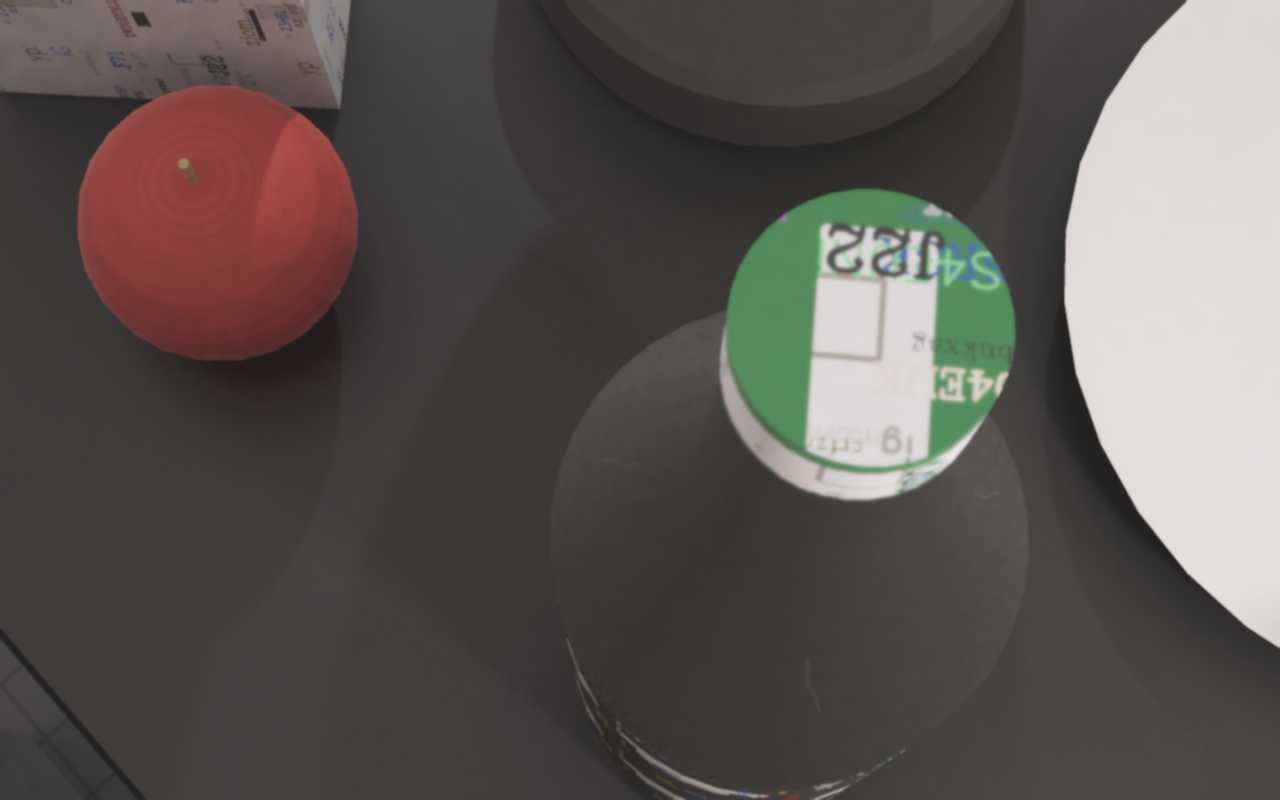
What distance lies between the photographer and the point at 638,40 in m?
0.508

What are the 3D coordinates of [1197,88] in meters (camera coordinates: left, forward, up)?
(-0.144, 0.526, 0.080)

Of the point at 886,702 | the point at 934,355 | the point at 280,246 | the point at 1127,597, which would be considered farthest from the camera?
the point at 1127,597

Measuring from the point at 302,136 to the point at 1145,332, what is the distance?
8.41 inches

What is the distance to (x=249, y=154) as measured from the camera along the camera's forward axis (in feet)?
1.552

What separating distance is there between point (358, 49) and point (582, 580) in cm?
27.1

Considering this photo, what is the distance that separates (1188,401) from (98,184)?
271mm

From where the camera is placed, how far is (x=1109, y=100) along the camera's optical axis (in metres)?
0.518

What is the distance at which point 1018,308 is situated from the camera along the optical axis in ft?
1.729

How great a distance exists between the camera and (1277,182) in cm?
53.2

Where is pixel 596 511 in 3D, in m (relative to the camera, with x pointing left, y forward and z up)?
(0.007, 0.306, -0.017)

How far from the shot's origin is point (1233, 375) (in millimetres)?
518

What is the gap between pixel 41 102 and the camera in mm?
541

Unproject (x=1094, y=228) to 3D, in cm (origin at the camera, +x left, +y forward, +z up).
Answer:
(-11.4, 51.2, 4.3)

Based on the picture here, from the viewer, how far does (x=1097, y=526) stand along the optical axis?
0.513 metres

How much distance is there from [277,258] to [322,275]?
0.049ft

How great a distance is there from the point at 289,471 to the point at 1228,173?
0.253 m

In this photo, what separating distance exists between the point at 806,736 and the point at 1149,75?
27.6 cm

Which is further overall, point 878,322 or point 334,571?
point 334,571

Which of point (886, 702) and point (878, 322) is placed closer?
point (878, 322)

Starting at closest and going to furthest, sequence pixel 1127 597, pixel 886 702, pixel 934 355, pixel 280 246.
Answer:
1. pixel 934 355
2. pixel 886 702
3. pixel 280 246
4. pixel 1127 597

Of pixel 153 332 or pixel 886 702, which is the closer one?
pixel 886 702

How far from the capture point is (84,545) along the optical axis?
0.511 metres
